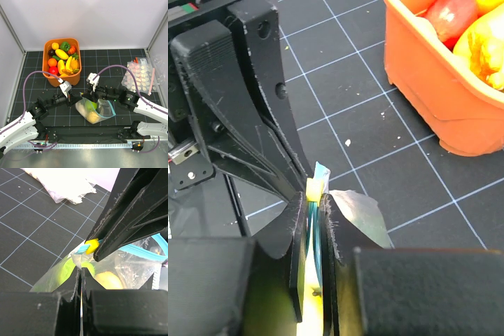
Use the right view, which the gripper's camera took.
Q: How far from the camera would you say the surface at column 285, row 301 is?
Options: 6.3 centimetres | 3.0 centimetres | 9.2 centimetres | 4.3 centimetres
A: 6.3 centimetres
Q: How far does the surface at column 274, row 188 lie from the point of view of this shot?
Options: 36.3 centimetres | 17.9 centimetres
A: 17.9 centimetres
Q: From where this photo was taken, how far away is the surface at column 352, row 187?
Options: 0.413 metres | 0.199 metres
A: 0.413 metres
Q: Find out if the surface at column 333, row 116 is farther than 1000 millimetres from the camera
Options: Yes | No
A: No
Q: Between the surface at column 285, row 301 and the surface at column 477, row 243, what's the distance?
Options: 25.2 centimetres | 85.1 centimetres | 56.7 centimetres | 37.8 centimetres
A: 37.8 centimetres
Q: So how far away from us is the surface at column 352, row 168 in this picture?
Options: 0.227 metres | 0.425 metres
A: 0.425 metres
